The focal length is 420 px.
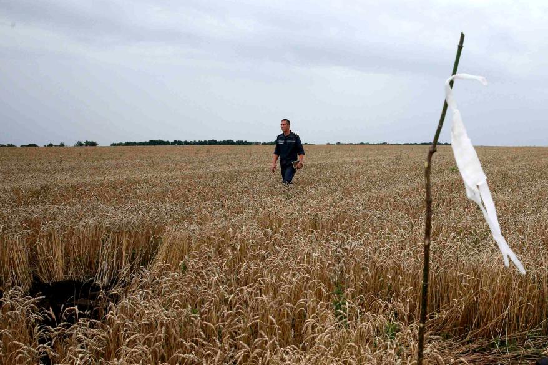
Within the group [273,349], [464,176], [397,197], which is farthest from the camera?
[397,197]

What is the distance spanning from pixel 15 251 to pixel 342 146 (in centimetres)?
5524

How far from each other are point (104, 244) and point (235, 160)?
21170 mm

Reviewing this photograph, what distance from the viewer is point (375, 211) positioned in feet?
25.4

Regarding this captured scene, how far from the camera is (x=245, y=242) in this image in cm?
525

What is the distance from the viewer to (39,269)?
5410 millimetres

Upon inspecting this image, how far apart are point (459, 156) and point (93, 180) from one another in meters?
15.3

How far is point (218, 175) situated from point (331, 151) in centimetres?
2435

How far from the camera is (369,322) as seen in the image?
10.0 ft

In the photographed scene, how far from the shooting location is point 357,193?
10875 millimetres

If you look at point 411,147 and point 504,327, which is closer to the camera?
point 504,327

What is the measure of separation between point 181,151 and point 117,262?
33031 mm

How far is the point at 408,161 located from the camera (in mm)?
24984

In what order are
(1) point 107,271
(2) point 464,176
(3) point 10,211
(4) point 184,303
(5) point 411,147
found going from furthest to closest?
1. (5) point 411,147
2. (3) point 10,211
3. (1) point 107,271
4. (4) point 184,303
5. (2) point 464,176

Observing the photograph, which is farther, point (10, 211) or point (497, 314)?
point (10, 211)

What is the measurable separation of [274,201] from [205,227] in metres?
2.60

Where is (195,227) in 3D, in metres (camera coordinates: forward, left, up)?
(5.89, 1.12, -0.64)

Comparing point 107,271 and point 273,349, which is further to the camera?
point 107,271

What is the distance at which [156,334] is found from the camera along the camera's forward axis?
2.94 meters

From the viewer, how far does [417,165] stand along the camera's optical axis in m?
21.6

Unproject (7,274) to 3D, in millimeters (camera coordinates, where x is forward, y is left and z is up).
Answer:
(5039, 3238, -1113)

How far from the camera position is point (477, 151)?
4525 cm

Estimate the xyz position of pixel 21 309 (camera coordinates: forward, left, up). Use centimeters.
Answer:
(333, 202, -102)
